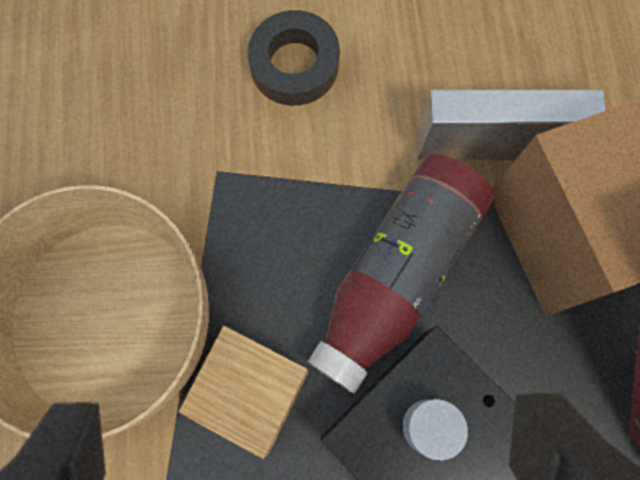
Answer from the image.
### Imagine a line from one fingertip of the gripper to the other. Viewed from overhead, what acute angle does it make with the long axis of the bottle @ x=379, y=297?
54 degrees

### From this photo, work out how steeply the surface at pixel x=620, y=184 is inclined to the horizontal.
0 degrees

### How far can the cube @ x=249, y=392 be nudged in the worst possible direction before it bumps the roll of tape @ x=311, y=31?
14.9 centimetres

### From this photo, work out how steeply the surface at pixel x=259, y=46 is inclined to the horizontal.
0 degrees

